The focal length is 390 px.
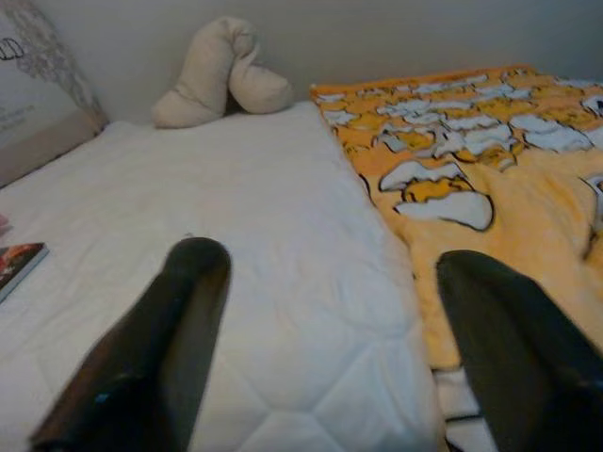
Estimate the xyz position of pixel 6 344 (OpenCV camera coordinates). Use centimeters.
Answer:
(-32.0, 12.6, 40.5)

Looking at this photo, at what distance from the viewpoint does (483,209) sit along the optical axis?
0.50m

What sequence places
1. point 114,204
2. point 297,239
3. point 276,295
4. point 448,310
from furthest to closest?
point 114,204 → point 297,239 → point 276,295 → point 448,310

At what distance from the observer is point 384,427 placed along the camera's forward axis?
1.040ft

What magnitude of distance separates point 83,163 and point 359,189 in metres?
0.76

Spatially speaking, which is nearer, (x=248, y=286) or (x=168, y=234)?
(x=248, y=286)

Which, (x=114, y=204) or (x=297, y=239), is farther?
(x=114, y=204)

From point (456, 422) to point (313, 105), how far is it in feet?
3.64

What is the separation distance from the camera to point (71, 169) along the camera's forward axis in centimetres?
95.0

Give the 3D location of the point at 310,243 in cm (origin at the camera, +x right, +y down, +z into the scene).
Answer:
(0.6, 2.3, 51.0)

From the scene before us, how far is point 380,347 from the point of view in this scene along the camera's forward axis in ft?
1.16

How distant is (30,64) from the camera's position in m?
1.12

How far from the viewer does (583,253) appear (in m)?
0.41

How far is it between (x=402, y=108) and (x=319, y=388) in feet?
2.91

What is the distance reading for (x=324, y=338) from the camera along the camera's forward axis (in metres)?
0.37

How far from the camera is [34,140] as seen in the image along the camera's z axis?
40.96 inches

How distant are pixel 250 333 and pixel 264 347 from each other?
0.02 meters
